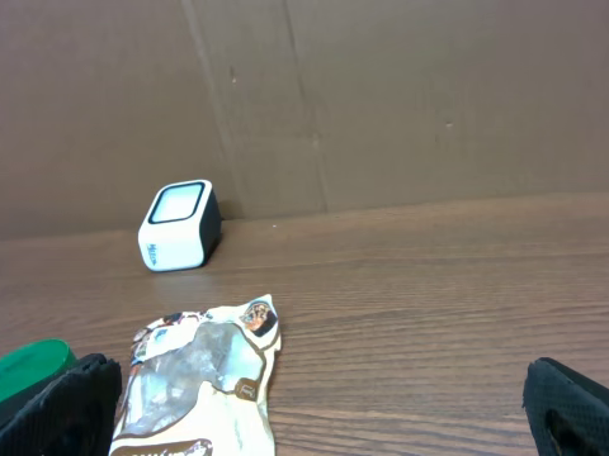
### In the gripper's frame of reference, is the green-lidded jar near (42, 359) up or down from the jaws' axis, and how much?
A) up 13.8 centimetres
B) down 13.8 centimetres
B) down 13.8 centimetres

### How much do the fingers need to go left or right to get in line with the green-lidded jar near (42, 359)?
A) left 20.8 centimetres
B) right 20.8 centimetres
A) left 20.8 centimetres

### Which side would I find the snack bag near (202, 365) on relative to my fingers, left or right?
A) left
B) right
A) left

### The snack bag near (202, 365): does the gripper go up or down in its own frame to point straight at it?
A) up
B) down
B) down

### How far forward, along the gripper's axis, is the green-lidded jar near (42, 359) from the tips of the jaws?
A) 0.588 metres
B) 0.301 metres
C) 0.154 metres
C) 0.154 metres

